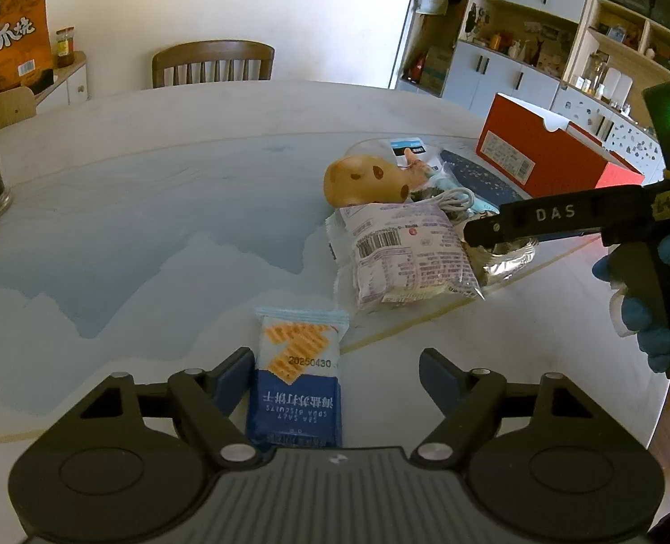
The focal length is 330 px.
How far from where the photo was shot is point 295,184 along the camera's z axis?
0.301 m

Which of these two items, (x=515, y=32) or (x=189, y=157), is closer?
(x=189, y=157)

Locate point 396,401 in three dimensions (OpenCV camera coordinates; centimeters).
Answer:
(3.1, 6.7, 16.2)

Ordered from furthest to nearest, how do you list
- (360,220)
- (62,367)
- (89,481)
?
(360,220) > (62,367) > (89,481)

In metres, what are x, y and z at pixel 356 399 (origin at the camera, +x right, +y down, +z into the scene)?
(0.011, 0.064, 0.160)

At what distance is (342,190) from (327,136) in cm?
19.4

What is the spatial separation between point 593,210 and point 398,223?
11.4cm

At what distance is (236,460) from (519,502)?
53mm

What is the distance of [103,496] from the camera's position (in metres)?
0.038

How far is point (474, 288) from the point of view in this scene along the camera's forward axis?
205mm

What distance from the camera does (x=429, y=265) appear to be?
0.631 ft

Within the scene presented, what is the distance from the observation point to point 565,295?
0.256 meters

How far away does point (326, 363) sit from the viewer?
155 millimetres

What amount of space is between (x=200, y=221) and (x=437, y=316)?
18.4 centimetres

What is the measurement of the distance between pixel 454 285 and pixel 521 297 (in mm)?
87

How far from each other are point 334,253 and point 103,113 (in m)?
0.470

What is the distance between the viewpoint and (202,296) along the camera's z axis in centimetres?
19.0

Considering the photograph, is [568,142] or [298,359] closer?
[298,359]

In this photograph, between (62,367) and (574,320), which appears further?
(574,320)

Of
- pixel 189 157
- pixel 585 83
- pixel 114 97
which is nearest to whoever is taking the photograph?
pixel 189 157

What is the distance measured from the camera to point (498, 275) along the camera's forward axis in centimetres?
23.6

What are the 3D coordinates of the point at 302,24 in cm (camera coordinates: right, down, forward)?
(-12.6, -96.0, 104.2)

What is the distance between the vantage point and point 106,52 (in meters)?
0.761
